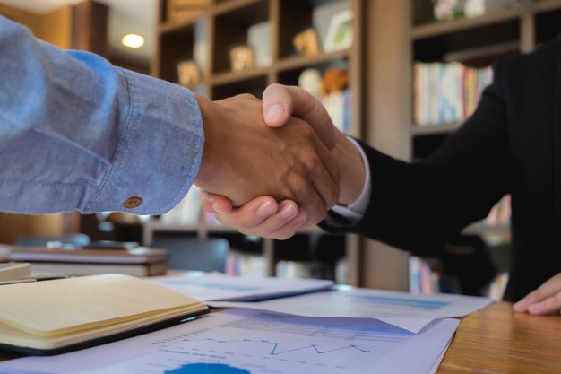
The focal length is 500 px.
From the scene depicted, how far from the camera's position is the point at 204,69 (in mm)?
2877

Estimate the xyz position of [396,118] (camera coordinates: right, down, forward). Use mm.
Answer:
(482, -283, 2059)

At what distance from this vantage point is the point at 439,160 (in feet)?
3.95

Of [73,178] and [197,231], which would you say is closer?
[73,178]

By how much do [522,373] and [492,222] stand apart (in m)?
1.51

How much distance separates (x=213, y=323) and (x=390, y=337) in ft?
0.64

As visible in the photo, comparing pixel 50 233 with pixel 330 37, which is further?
pixel 50 233

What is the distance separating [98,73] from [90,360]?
0.27 metres

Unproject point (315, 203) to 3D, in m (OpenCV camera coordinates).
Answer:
(0.06, 0.03, 0.77)

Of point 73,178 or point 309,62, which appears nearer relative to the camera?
point 73,178

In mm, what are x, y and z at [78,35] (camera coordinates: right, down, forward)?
(-1564, -1172, 3834)

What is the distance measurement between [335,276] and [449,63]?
41.8 inches

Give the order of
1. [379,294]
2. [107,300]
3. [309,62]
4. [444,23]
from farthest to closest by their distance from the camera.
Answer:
[309,62] > [444,23] > [379,294] > [107,300]

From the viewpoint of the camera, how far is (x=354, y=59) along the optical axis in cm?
214

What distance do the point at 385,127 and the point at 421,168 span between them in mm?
982

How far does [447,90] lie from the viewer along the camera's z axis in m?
1.92

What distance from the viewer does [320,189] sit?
78cm

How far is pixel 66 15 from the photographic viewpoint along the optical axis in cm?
390

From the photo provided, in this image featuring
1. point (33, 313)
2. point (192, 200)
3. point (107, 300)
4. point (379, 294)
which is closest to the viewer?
point (33, 313)

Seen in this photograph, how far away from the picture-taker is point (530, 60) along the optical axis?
1.19 metres

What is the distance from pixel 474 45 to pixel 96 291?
1.93m

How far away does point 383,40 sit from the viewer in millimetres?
2139

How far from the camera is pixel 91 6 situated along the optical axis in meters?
3.87
